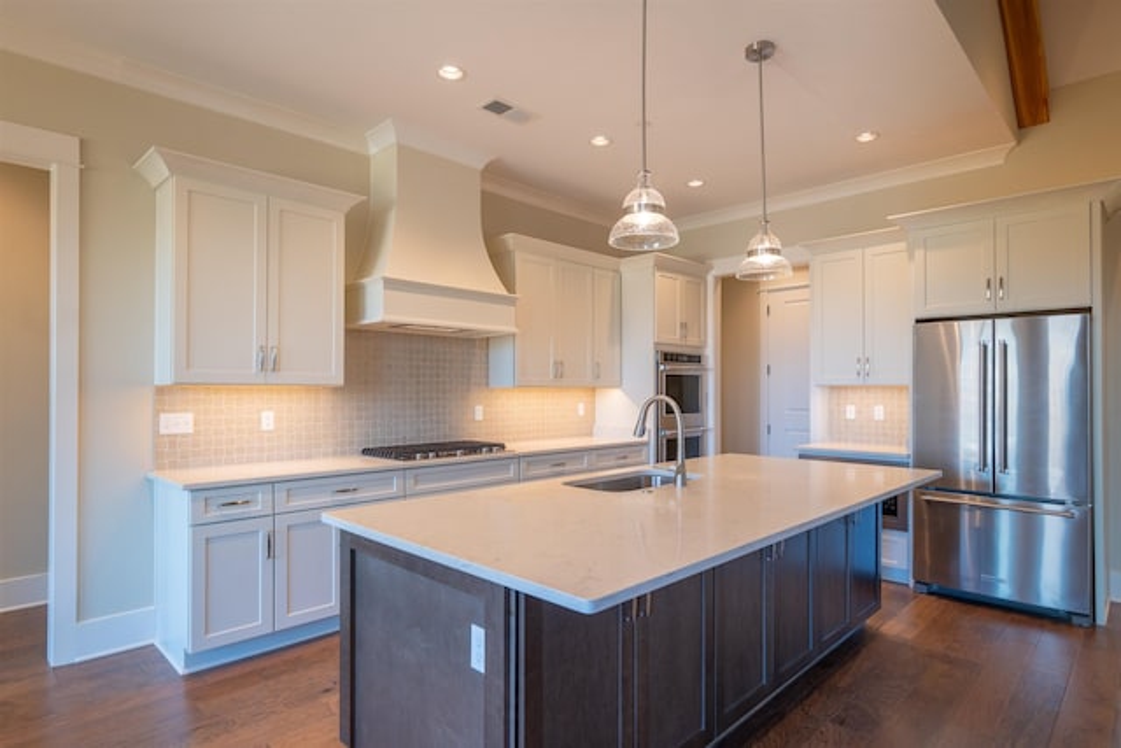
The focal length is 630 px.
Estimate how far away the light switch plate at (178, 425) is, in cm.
321.4
